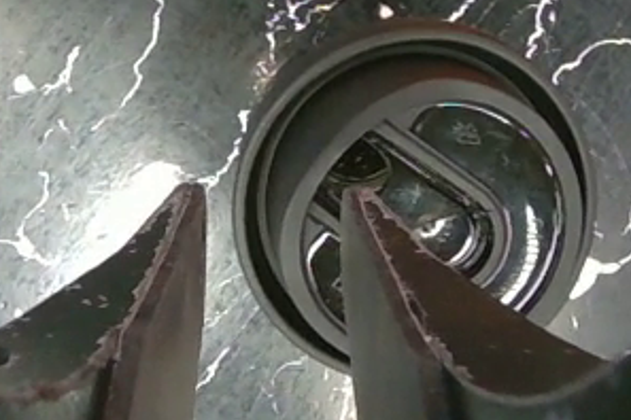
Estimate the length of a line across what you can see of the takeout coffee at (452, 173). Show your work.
Actual size ≈ 8.4 cm
Edge pixels: (235, 232), (580, 140)
Size in the image = √((580 - 235)² + (232 - 140)²) = 357 px
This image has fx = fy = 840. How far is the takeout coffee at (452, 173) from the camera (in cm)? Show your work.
Distance from the camera = focal length · actual size / size in the image = 840 · 8.4 / 357 = 19.8 cm
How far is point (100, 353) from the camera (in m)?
0.078
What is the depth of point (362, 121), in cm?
17.6
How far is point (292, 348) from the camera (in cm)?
30.4
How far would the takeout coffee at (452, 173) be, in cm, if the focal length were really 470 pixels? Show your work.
Distance from the camera = focal length · actual size / size in the image = 470 · 8.4 / 357 = 11.1 cm
